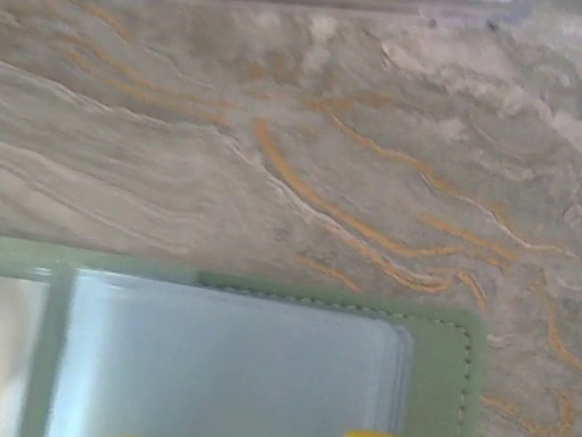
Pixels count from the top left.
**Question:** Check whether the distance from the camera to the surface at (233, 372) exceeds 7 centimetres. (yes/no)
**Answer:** yes

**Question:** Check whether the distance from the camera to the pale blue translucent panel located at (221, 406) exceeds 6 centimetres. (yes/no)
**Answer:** yes

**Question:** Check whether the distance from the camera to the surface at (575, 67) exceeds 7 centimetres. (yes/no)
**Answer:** yes

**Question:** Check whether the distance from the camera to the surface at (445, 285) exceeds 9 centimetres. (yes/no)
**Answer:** yes

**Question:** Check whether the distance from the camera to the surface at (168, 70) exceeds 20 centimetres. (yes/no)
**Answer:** no

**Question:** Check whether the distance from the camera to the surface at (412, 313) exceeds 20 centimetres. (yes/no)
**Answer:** no

